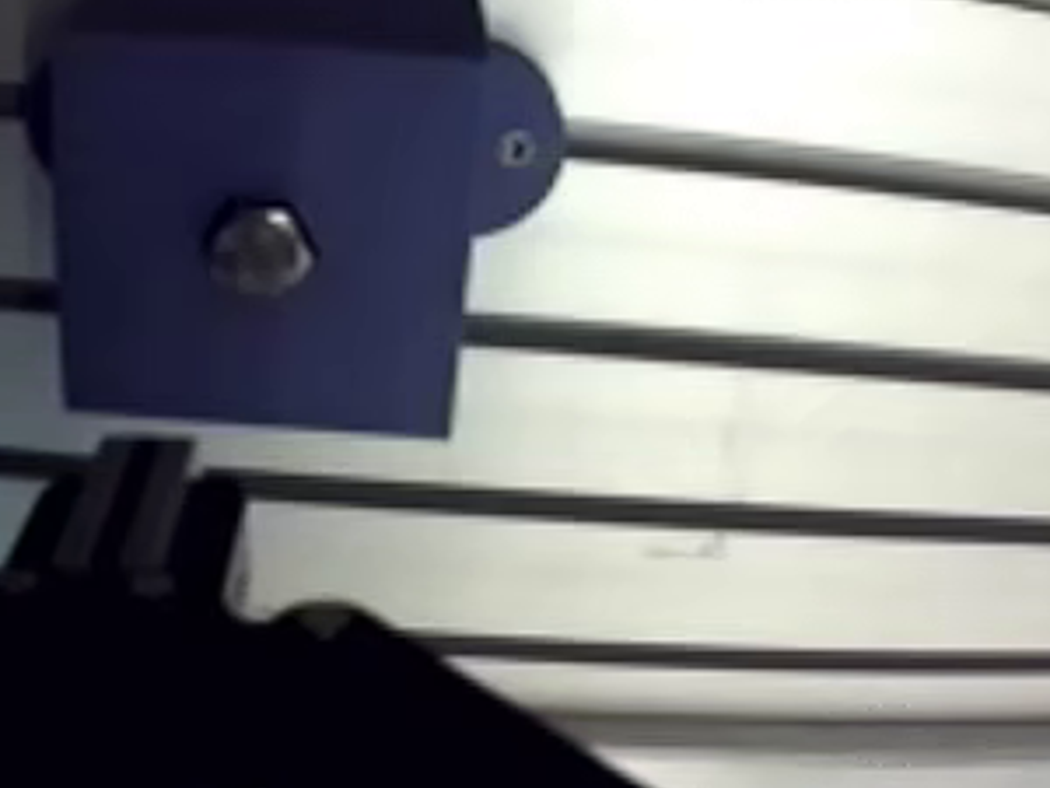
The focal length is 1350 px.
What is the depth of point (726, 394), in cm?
32.8
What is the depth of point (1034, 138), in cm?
29.1
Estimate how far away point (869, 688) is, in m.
0.378
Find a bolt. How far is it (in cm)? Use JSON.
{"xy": [264, 257], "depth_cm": 23.2}
